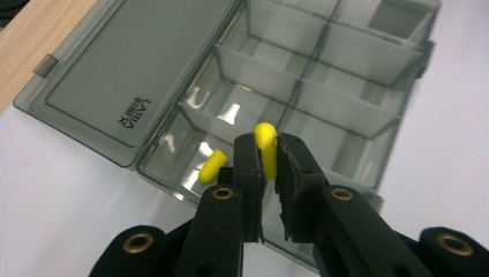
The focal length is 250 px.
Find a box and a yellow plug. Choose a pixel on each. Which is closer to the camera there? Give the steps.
Box: at (347, 75), depth ≈ 20.4 cm
Yellow plug: at (265, 146), depth ≈ 9.1 cm
Depths: 9.1 < 20.4
Closer to the camera: yellow plug
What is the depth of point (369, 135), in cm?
18.2
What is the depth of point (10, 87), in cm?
22.5
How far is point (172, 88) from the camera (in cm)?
19.9
